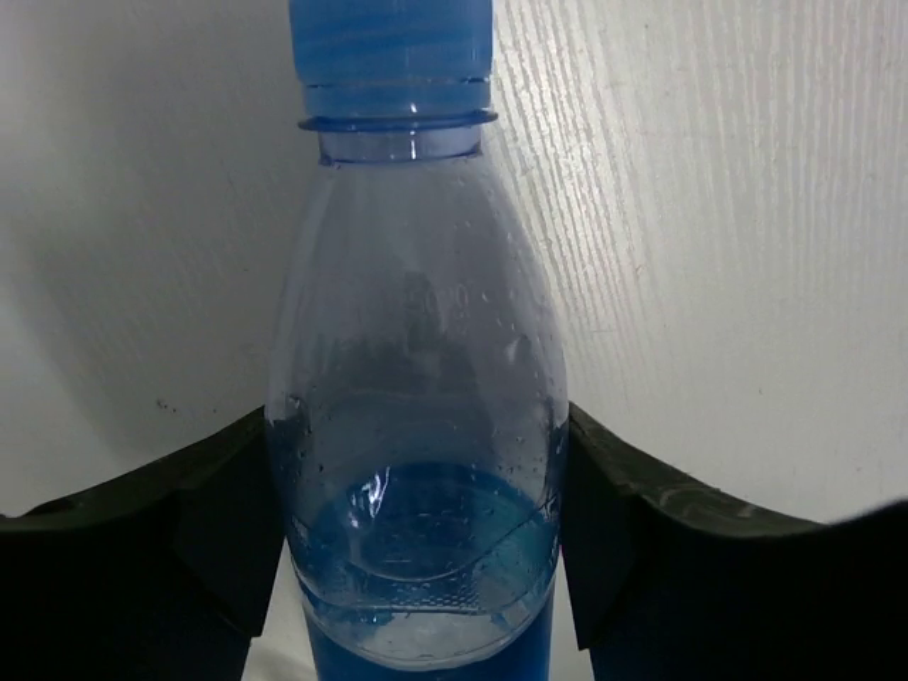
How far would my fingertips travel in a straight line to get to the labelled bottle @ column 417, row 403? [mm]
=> 28 millimetres
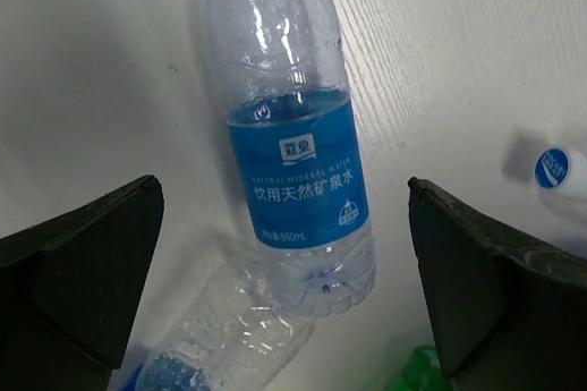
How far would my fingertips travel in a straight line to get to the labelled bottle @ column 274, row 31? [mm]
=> 82 millimetres
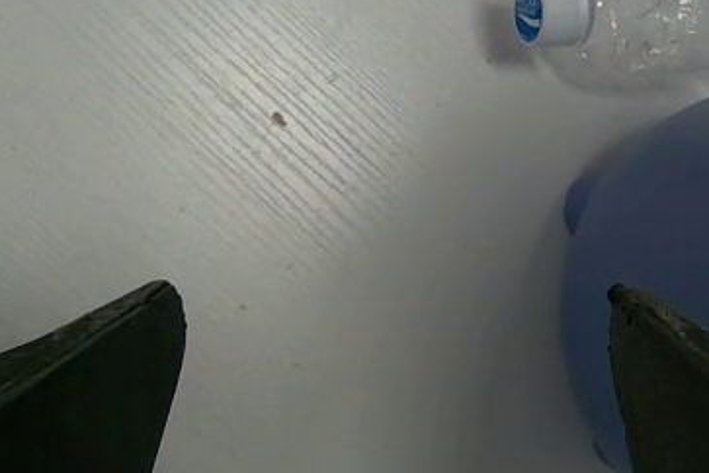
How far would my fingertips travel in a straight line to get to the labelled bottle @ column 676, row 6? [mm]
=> 240 millimetres
